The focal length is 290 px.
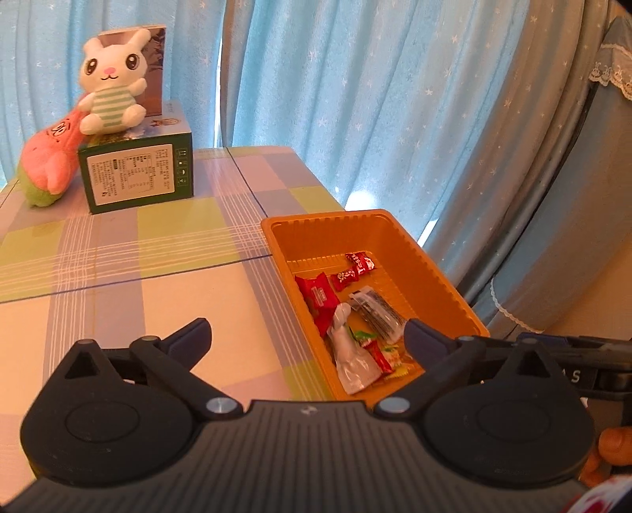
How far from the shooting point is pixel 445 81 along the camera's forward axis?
0.71 metres

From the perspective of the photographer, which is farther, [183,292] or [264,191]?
[264,191]

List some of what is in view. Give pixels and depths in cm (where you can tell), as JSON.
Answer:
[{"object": "red packet", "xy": [318, 298], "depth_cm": 32.2}, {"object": "orange plastic tray", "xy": [409, 263], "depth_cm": 41.6}, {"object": "pink plush", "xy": [49, 162]}, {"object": "white plush bunny", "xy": [113, 83], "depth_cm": 33.7}, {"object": "dark clear-wrapped bar", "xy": [377, 312]}, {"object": "white-and-green pouch", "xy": [350, 359], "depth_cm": 29.9}]

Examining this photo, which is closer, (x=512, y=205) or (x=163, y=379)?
(x=163, y=379)

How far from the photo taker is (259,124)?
77.0cm

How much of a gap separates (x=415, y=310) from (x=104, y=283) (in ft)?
1.44

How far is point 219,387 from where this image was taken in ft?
0.90

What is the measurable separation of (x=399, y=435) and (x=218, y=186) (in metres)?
0.56

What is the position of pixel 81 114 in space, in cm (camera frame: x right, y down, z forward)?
(-44.0, -26.2, 40.0)

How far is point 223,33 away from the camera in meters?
0.52

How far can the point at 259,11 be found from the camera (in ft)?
1.76

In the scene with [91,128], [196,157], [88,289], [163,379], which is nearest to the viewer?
[163,379]

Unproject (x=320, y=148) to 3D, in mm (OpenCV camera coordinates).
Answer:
(35, -295, 831)

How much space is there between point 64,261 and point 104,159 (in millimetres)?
174

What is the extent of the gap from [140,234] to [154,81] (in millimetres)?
297

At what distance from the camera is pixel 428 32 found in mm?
615

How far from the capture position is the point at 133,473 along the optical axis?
0.112 feet

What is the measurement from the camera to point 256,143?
797 mm
